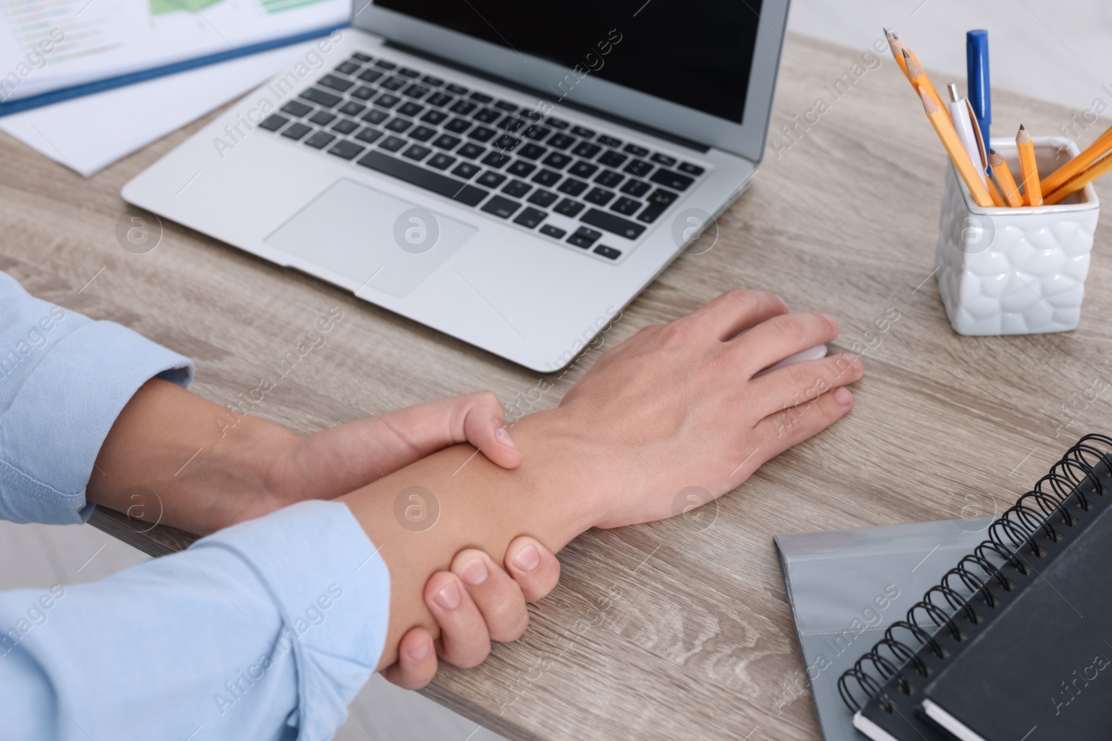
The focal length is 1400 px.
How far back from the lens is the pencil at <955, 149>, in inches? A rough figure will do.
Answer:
Approx. 31 in.
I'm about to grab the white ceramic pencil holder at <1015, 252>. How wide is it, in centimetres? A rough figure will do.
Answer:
Approx. 9 cm.
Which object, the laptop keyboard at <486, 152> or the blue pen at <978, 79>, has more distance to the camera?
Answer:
The laptop keyboard.
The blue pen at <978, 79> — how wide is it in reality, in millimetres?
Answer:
Approx. 12 mm.
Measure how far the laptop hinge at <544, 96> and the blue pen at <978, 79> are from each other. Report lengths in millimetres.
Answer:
Approx. 312 mm.
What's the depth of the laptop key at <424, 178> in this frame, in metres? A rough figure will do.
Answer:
Approx. 0.94 m.
